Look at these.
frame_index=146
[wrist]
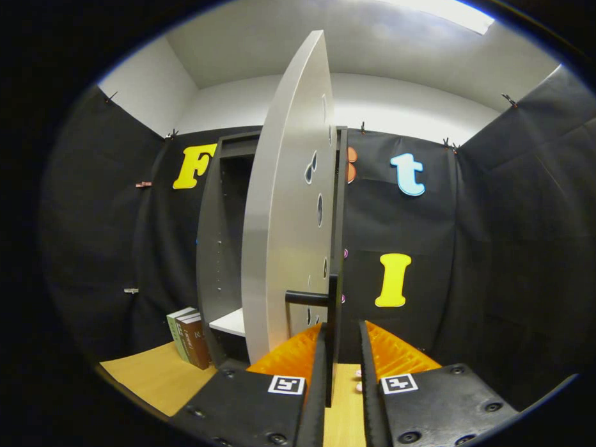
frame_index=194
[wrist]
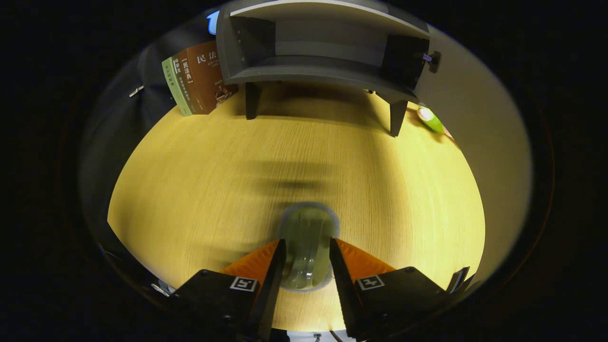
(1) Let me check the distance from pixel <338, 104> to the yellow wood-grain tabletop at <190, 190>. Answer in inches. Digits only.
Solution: 13.9
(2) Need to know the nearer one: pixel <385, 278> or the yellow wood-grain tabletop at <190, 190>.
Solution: pixel <385, 278>
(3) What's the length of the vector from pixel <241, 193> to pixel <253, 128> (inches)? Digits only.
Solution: 5.8
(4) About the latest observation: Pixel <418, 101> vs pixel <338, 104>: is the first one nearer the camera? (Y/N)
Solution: Y
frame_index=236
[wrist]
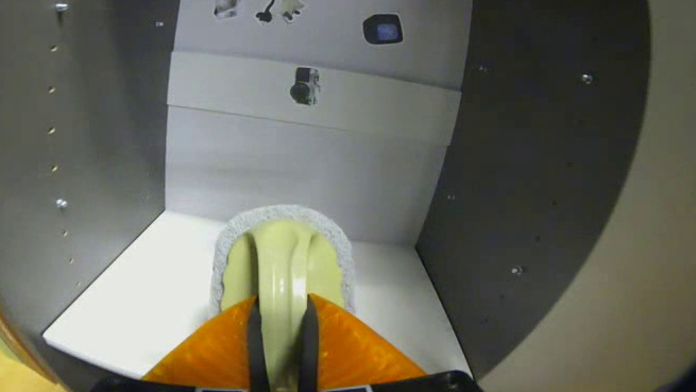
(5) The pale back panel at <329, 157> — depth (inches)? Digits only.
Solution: 15.9
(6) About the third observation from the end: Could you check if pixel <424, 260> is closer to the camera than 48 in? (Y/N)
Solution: Y
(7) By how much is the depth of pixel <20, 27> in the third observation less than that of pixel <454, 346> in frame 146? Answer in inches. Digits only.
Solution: 22.8
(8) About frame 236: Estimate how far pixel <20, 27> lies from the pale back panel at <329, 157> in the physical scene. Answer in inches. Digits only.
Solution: 13.5
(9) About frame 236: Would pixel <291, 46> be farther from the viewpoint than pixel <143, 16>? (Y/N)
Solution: Y
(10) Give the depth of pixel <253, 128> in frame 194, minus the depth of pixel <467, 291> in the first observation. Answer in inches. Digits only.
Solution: -19.1
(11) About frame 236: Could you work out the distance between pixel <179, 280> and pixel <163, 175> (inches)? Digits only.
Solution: 6.8
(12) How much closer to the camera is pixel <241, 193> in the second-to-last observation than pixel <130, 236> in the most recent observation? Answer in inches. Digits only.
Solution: 5.1
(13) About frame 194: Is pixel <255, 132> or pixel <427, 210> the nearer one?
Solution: pixel <427, 210>
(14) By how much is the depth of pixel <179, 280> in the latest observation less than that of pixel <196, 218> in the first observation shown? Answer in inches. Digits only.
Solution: 23.4
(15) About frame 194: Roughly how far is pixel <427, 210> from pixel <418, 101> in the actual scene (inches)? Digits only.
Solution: 8.2
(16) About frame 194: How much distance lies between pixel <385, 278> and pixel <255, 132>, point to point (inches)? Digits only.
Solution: 11.3
